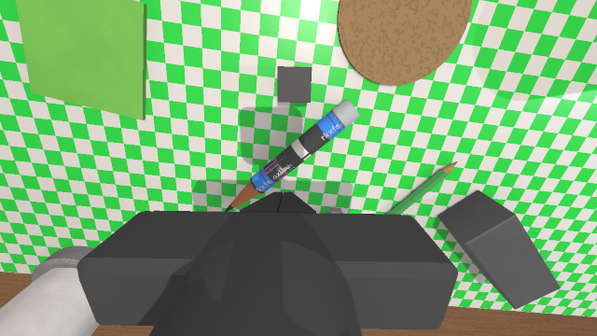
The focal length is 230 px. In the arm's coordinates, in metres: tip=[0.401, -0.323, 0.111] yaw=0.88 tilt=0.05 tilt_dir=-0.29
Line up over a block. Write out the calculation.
Block: at (499, 248)
Spot straight below the gripper: (284, 175)
Gap right in the picture ≈ 0.180 m
Gap up in the picture ≈ -0.053 m
Picture right, in the arm's axes = (cos(yaw), sin(yaw)) = (cos(0.88), sin(0.88)) = (0.637, 0.771)
Picture up, in the arm's axes = (-sin(yaw), cos(yaw)) = (-0.771, 0.637)
Move = gap right × picture right + gap up × picture up = 0.180 × (0.637, 0.771) + (-0.053) × (-0.771, 0.637) = (0.156, 0.105) m
Goal = tip + move = (0.401, -0.323) + (0.156, 0.105) = (0.557, -0.218) m
Length of the move = √(0.156² + 0.105²) = 0.188 m
Lined up before the move (within 0.02 m)? 0.188 ≥ 0.02, so no
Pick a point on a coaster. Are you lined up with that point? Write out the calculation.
Coaster: at (400, 36)
Spot straight below the gripper: (284, 175)
Gap right in the picture ≈ 0.083 m
Gap up in the picture ≈ 0.105 m
Picture right, in the arm's axes = (cos(yaw), sin(yaw)) = (cos(0.88), sin(0.88)) = (0.637, 0.771)
Picture up, in the arm's axes = (-sin(yaw), cos(yaw)) = (-0.771, 0.637)
Move = gap right × picture right + gap up × picture up = 0.083 × (0.637, 0.771) + 0.105 × (-0.771, 0.637) = (-0.028, 0.131) m
Goal = tip + move = (0.401, -0.323) + (-0.028, 0.131) = (0.373, -0.192) m
Length of the move = √((-0.028)² + 0.131²) = 0.134 m
Lined up (within 0.02 m)? 0.134 ≥ 0.02, so no
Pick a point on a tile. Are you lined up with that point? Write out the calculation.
Tile: at (87, 52)
Spot straight below the gripper: (284, 175)
Gap right in the picture ≈ -0.142 m
Gap up in the picture ≈ 0.092 m
Picture right, in the arm's axes = (cos(yaw), sin(yaw)) = (cos(0.88), sin(0.88)) = (0.637, 0.771)
Picture up, in the arm's axes = (-sin(yaw), cos(yaw)) = (-0.771, 0.637)
Move = gap right × picture right + gap up × picture up = -0.142 × (0.637, 0.771) + 0.092 × (-0.771, 0.637) = (-0.161, -0.051) m
Goal = tip + move = (0.401, -0.323) + (-0.161, -0.051) = (0.240, -0.374) m
Length of the move = √((-0.161)² + (-0.051)²) = 0.169 m
Lined up (within 0.02 m)? 0.169 ≥ 0.02, so no
